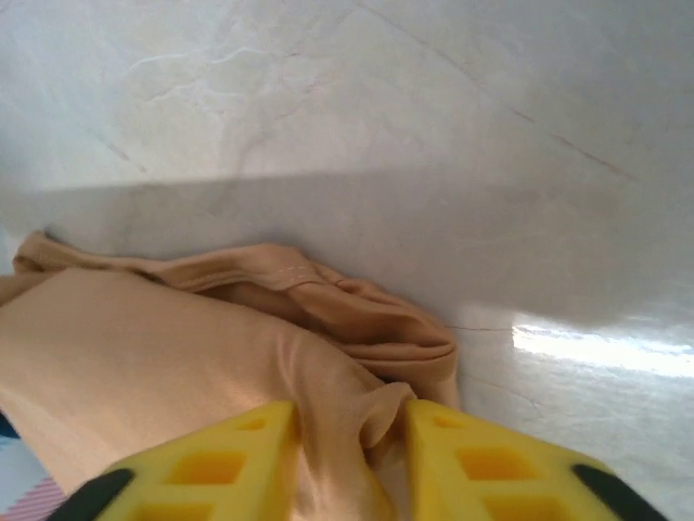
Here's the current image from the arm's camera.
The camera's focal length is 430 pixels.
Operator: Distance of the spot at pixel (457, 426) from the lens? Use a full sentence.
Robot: The camera sees the spot at pixel (457, 426) at a depth of 7.7 cm.
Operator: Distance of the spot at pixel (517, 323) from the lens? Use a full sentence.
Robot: The camera sees the spot at pixel (517, 323) at a depth of 9.8 cm.
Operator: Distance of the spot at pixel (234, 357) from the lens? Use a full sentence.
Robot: The camera sees the spot at pixel (234, 357) at a depth of 11.1 cm.
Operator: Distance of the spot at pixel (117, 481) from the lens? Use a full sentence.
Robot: The camera sees the spot at pixel (117, 481) at a depth of 6.1 cm.
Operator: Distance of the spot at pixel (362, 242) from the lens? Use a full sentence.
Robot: The camera sees the spot at pixel (362, 242) at a depth of 11.0 cm.
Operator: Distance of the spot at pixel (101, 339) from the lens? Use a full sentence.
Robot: The camera sees the spot at pixel (101, 339) at a depth of 13.5 cm.
